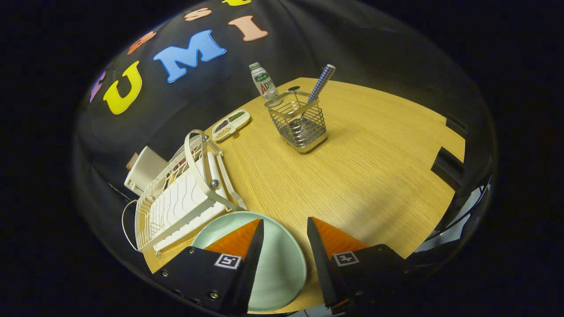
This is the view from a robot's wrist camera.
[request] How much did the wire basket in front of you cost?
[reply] I can't tell the wire basket's price from a photo.
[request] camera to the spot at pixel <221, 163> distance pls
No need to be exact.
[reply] That's 326 millimeters.
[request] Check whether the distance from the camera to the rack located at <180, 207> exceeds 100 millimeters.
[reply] yes
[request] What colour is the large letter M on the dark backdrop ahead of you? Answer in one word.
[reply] Blue
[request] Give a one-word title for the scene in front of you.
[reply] Tabletop
